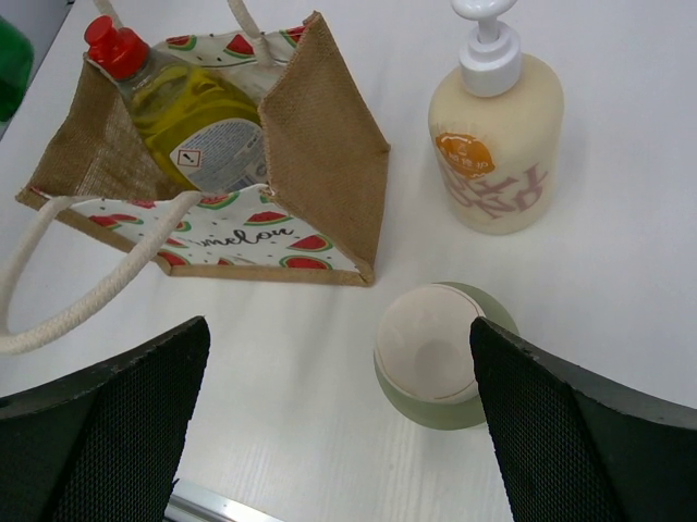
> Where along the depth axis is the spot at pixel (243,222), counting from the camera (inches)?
10.8 inches
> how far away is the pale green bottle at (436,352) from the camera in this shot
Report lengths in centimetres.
16.8 centimetres
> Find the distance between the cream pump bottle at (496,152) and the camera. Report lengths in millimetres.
234 millimetres
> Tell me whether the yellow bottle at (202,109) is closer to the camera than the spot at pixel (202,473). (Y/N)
Y
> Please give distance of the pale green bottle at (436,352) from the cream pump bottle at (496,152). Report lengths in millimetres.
126 millimetres
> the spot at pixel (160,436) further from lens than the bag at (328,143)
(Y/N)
N
